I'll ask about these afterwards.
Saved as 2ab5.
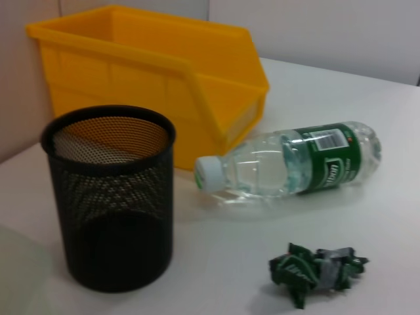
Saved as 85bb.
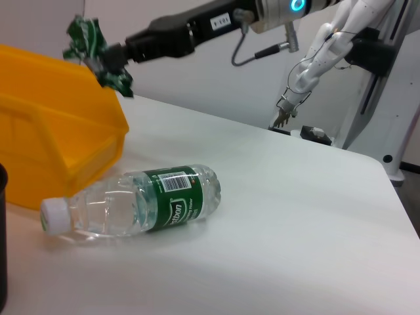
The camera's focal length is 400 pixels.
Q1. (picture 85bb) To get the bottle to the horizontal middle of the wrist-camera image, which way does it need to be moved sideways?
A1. Right

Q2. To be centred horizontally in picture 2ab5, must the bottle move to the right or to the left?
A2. Left

